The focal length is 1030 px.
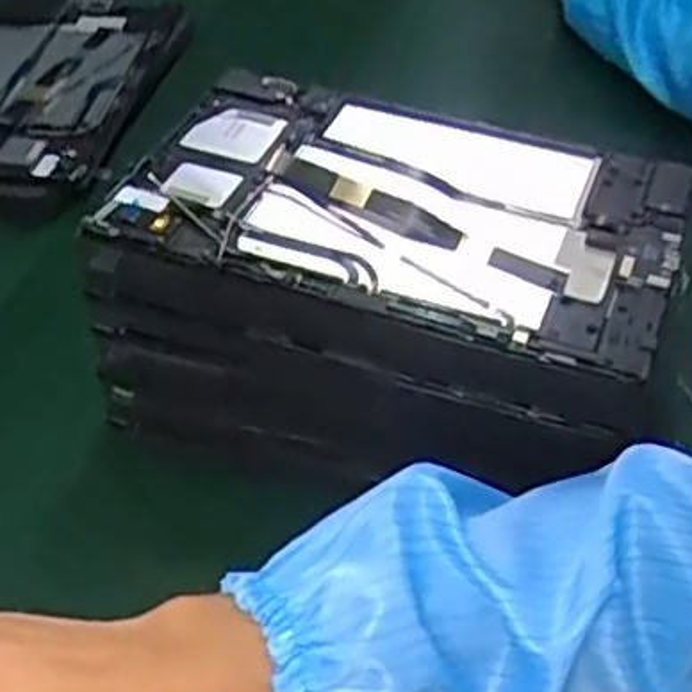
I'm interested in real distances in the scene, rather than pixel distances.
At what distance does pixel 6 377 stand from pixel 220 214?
0.471 ft

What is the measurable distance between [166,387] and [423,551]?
0.18 meters

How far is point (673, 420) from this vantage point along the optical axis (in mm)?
512

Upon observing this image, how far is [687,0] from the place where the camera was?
2.147 feet

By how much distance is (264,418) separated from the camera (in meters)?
0.47

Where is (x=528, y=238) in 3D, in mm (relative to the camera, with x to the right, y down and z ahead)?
(78, -46, 440)

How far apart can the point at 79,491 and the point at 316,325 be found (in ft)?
0.52

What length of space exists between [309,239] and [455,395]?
0.330 feet

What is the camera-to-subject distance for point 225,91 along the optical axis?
20.67 inches

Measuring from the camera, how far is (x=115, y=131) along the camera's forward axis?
68.0cm

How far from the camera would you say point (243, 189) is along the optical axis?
467 millimetres

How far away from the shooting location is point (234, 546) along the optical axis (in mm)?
501

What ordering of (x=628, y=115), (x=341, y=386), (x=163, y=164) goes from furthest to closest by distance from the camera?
(x=628, y=115)
(x=163, y=164)
(x=341, y=386)

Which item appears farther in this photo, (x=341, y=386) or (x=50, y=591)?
(x=50, y=591)

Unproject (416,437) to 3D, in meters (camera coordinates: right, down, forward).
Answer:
(0.030, 0.040, 0.445)

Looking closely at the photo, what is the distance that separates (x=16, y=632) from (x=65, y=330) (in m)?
0.21

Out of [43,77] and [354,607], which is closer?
[354,607]

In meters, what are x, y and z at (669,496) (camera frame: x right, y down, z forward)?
(0.109, 0.051, 0.347)

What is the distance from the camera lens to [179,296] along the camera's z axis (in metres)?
0.44

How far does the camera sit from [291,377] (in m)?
0.45

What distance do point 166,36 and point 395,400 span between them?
45.9 centimetres

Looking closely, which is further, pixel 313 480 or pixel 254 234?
pixel 313 480

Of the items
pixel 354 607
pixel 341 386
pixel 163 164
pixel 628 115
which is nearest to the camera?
pixel 354 607
